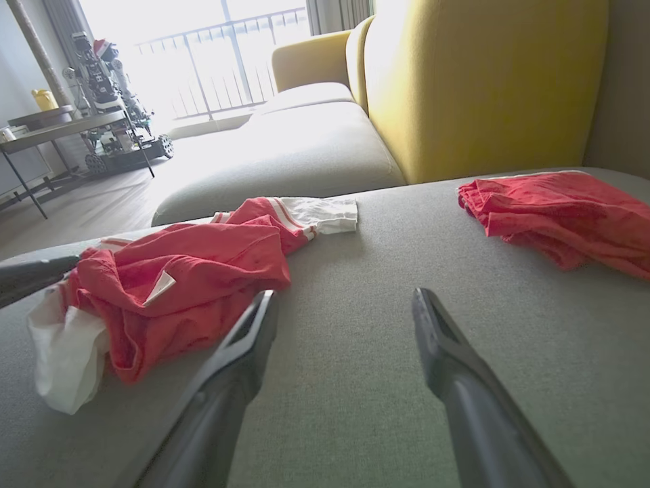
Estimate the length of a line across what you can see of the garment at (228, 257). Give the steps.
Actual size ≈ 35.1 cm
Opposite edges: (38, 351), (352, 198)
Size in the image = √((352 − 38)² + (351 − 198)²) = 349 px
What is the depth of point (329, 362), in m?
0.24
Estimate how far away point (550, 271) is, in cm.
28.1
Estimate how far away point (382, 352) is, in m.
0.24
